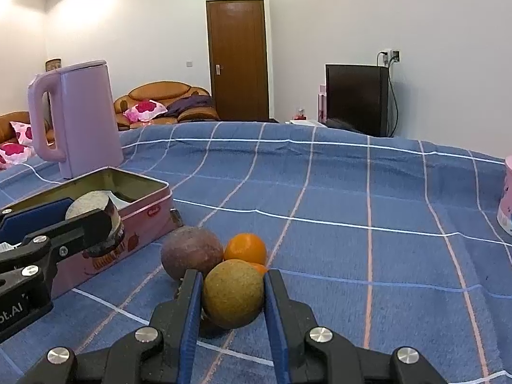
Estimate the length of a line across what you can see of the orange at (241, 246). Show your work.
Real span ≈ 3.2 cm
Opposite edges: (227, 245), (266, 250)
Apparent span = √((266 - 227)² + (250 - 245)²) = 39 px
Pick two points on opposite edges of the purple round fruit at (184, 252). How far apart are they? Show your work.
Real span ≈ 4.8 cm
Opposite edges: (161, 256), (222, 247)
Apparent span = √((222 - 161)² + (256 - 247)²) = 62 px
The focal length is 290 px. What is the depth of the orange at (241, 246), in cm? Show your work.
Distance = focal length × real span / apparent span = 290 × 3.2 / 39 = 23.8 cm
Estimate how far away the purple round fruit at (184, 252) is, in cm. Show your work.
Distance = focal length × real span / apparent span = 290 × 4.8 / 62 = 22.5 cm
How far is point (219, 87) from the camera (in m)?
4.263
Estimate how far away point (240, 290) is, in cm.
10.9
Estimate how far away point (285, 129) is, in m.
0.474
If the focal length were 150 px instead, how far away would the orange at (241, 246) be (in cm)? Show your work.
Distance = focal length × real span / apparent span = 150 × 3.2 / 39 = 12.3 cm
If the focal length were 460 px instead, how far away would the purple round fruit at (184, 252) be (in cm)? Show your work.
Distance = focal length × real span / apparent span = 460 × 4.8 / 62 = 35.6 cm
